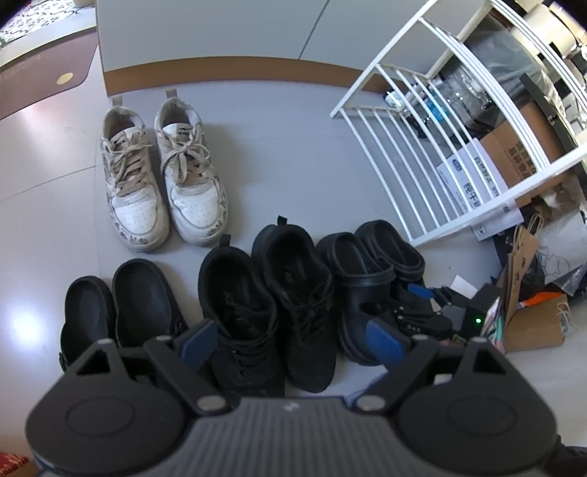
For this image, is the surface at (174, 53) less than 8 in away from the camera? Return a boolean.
false
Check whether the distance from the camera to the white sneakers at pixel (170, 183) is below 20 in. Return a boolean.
true
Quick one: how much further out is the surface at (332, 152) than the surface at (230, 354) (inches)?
about 10.9 in
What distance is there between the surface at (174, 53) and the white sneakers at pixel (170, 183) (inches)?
about 13.5 in
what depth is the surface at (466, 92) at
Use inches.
about 26.0 in
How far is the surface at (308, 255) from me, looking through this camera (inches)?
about 17.3 in
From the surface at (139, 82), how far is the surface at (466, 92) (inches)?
about 39.5 in
